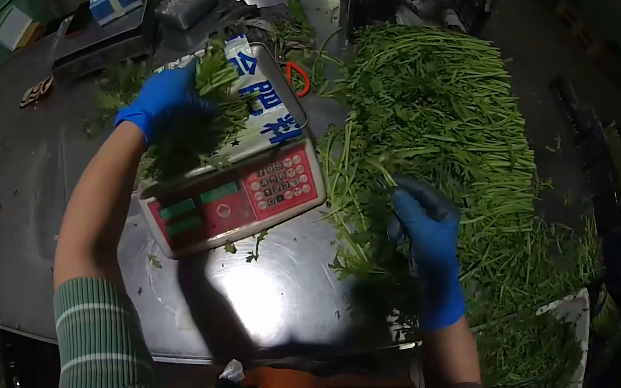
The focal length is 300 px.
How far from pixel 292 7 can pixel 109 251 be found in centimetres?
81.4

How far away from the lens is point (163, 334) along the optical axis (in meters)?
0.446

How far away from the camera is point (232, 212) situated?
0.499 m

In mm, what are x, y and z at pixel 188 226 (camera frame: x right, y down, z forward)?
(-215, 56, 490)

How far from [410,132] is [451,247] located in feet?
0.817

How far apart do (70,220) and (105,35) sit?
0.722 meters

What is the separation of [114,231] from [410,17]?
871 millimetres

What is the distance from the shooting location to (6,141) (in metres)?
0.549

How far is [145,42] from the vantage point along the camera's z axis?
0.655 m

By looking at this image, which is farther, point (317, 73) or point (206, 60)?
point (317, 73)

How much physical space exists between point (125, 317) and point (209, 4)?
84.4 cm

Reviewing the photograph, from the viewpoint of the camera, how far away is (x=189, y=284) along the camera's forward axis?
1.626 ft

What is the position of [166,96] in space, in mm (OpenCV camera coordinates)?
(-167, -120, 311)

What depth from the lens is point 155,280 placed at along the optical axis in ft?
1.565

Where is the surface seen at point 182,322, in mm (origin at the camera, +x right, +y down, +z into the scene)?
(-221, 229, 454)

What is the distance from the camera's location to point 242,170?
487mm

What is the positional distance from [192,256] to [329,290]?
256mm

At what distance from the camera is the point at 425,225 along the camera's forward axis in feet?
0.843

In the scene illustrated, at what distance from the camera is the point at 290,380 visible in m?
0.236
